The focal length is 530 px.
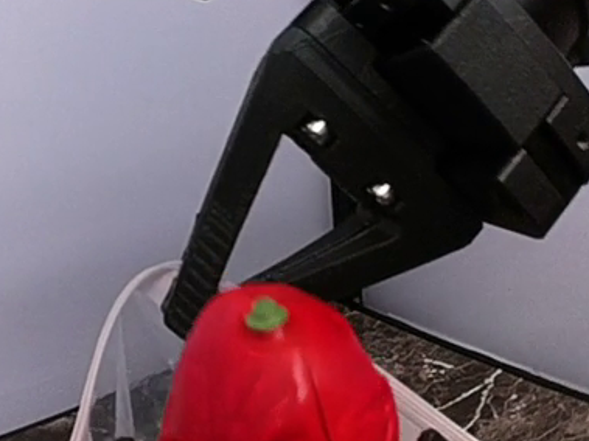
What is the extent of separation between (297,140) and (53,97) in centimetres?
49.0

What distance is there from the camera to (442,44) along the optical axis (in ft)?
0.29

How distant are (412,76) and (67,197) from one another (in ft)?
1.74

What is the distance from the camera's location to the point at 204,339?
0.08 m

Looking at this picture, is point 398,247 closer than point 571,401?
Yes

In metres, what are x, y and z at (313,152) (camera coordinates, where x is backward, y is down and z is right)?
(-0.122, -0.016, 0.004)

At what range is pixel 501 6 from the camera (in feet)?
0.29

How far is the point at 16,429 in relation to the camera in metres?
0.55

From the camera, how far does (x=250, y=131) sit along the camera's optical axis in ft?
0.39

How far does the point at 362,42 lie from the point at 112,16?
20.47 inches

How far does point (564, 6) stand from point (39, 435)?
61.3cm

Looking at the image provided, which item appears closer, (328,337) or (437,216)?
(328,337)

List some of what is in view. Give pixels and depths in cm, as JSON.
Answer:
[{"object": "orange-red pepper", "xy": [275, 424], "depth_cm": 7.5}]

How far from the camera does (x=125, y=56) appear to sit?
0.56 m

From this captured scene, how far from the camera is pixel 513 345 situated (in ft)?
2.14

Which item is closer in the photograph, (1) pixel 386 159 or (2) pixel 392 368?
(1) pixel 386 159

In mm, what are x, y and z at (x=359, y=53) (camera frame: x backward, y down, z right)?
(-112, -36, 14)

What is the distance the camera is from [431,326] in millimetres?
766
